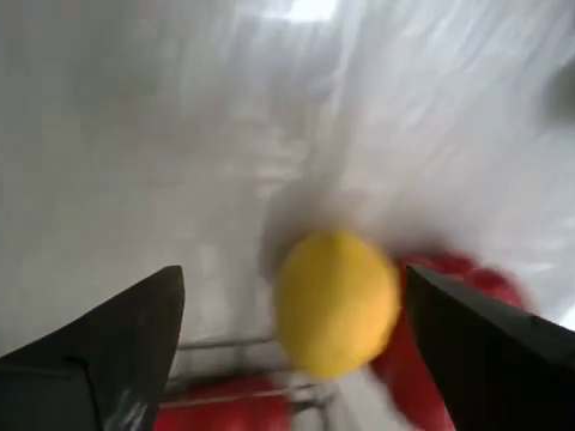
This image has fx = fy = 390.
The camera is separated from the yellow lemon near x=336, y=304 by 15.6 centimetres.
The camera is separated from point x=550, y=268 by 24.5 centimetres.
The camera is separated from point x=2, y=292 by 16.9 centimetres.
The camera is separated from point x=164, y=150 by 15.1 centimetres.
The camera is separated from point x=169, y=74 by 13.5 centimetres.
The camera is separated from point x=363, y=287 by 15.8 centimetres.
